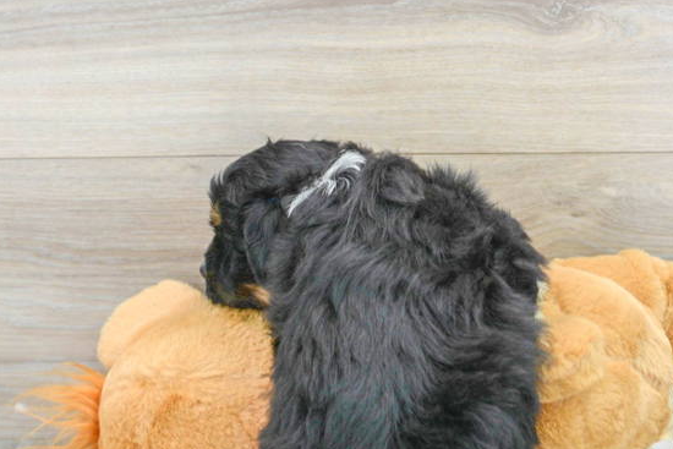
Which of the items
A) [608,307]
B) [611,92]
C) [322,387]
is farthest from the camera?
[611,92]

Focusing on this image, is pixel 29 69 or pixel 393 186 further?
pixel 29 69

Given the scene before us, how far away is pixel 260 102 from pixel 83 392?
36 centimetres

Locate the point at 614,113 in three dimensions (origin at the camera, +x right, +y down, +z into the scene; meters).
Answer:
(0.30, -0.12, 0.90)

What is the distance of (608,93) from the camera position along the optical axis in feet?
2.93

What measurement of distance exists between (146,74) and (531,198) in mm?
438

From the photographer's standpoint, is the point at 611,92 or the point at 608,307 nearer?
the point at 608,307

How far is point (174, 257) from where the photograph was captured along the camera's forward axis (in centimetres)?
100

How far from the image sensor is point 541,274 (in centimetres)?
70

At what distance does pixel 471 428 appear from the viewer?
615mm

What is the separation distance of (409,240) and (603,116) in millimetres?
361

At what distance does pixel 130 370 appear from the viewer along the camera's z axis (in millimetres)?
821

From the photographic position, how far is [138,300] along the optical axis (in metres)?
0.96

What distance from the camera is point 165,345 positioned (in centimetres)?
81

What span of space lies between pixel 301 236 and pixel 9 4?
0.48 metres

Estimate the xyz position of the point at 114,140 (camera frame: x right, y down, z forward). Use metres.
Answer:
(-0.24, -0.09, 0.97)

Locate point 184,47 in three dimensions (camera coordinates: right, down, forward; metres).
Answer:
(-0.16, -0.19, 0.93)

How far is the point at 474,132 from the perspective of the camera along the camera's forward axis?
92 centimetres

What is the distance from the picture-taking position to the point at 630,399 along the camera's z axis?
2.33 feet

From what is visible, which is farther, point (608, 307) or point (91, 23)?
point (91, 23)

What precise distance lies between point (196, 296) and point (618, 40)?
515 millimetres

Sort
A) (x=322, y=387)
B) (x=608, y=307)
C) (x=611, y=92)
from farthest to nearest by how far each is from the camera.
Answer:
1. (x=611, y=92)
2. (x=608, y=307)
3. (x=322, y=387)

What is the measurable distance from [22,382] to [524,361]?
70 cm
